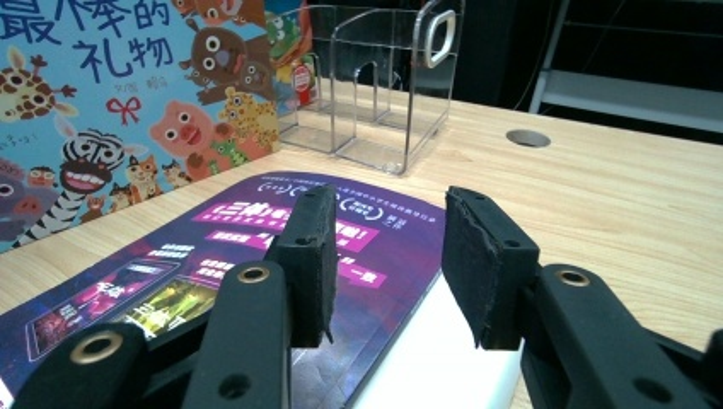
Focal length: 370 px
**Question:** Checking: how far is the white book at (x=425, y=357) from my camera right now, in inches? Leave out the unit.
**Answer:** 6.1

**Question:** What depth would a depth sensor at the camera report for pixel (x=691, y=97), in inches? Leave out the unit.
**Answer:** 57.2

**Question:** How far from the camera would you say pixel (x=360, y=34) is, in inches? Leave out the unit.
**Answer:** 16.3

**Question:** Would you say pixel (x=65, y=258) sits under 7.3 inches away from the camera? (Y/N)
**Answer:** N

**Question:** Identify the one closer to the camera: pixel (x=62, y=128) or pixel (x=679, y=87).
**Answer:** pixel (x=62, y=128)

**Question:** Is the distance from the camera to pixel (x=401, y=222) smaller than the distance from the camera to pixel (x=294, y=166)? (Y/N)
**Answer:** Y

